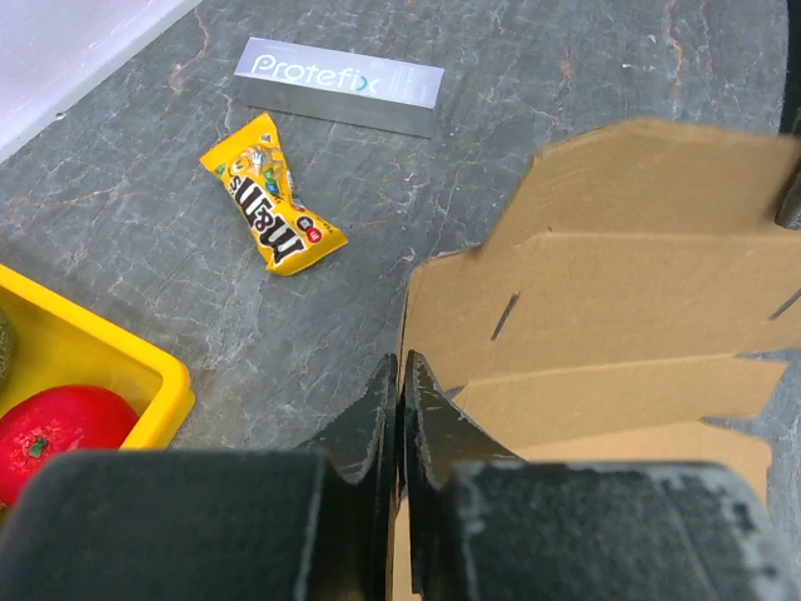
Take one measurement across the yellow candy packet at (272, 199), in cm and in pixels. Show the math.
Real size: about 12.4 cm
Edges: (231, 135), (313, 263)
Apparent size = sqrt((313 - 231)^2 + (263 - 135)^2) = 152 px
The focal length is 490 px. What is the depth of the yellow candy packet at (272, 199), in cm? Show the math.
Depth = focal length * real size / apparent size = 490 * 12.4 / 152 = 40.0 cm
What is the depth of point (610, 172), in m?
0.159
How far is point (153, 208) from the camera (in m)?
0.397
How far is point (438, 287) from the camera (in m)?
0.172
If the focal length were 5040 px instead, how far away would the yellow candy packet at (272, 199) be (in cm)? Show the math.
Depth = focal length * real size / apparent size = 5040 * 12.4 / 152 = 411.2 cm
